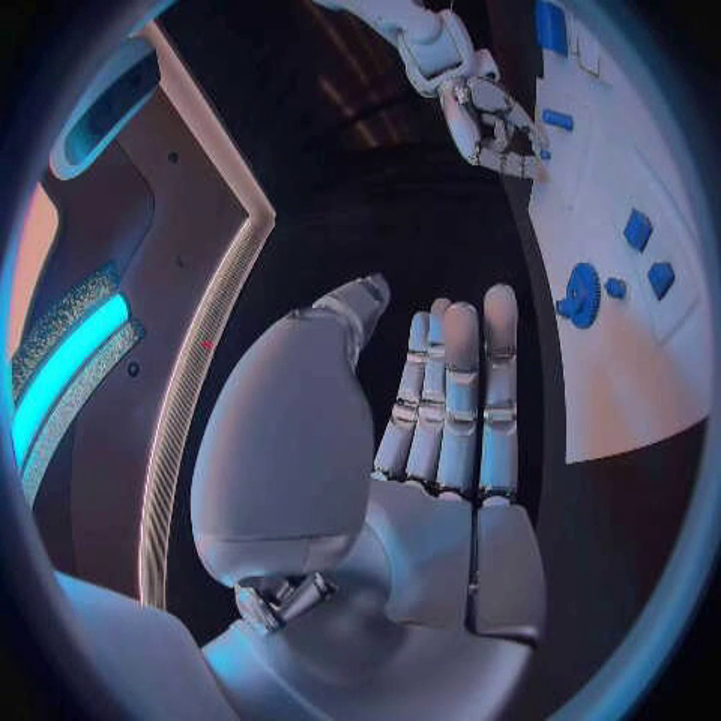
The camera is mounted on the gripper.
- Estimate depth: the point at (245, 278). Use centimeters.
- The depth is 128.6 cm.
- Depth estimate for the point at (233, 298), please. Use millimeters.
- Its depth is about 1237 mm.
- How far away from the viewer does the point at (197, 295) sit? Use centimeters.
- That's 106.6 cm.
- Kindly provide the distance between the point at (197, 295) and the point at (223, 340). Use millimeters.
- Straight line: 310 mm.
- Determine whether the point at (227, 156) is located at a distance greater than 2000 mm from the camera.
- No
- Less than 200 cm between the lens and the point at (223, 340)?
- Yes
